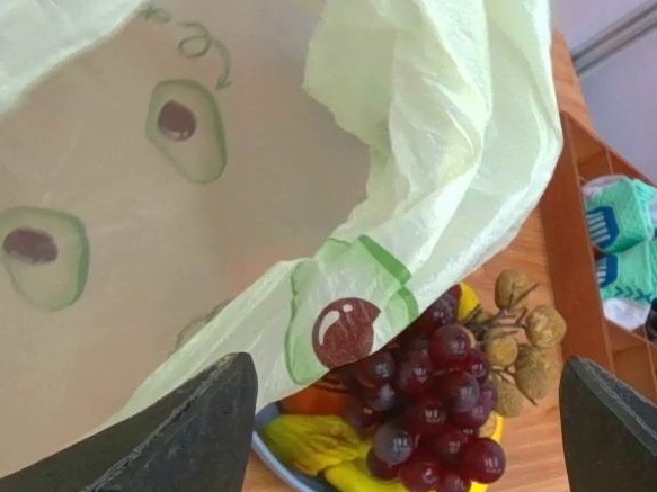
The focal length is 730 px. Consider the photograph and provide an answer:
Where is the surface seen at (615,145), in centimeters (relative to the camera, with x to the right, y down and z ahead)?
(41.0, -14.3, 100.8)

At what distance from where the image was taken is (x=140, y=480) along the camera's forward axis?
0.289 feet

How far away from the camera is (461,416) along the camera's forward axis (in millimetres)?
363

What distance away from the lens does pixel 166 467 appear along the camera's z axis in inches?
3.81

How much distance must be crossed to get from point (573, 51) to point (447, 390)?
0.853 metres

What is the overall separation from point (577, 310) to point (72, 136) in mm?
488

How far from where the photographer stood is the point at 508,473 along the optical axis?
1.855 ft

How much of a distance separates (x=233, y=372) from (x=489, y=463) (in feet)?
0.884

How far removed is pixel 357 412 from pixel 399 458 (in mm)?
33

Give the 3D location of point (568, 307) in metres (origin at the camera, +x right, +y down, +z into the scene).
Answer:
(0.239, 0.061, 0.703)

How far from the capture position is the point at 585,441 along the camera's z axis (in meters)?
0.121

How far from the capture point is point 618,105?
1.013 m

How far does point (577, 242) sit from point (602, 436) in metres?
0.647

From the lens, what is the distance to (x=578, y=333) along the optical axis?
26.95 inches

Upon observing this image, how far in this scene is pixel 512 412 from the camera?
0.406m

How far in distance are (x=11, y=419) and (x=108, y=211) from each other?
0.398 ft

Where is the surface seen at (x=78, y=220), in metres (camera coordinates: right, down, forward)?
(-0.129, -0.013, 0.401)

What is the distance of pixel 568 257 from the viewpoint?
2.379ft
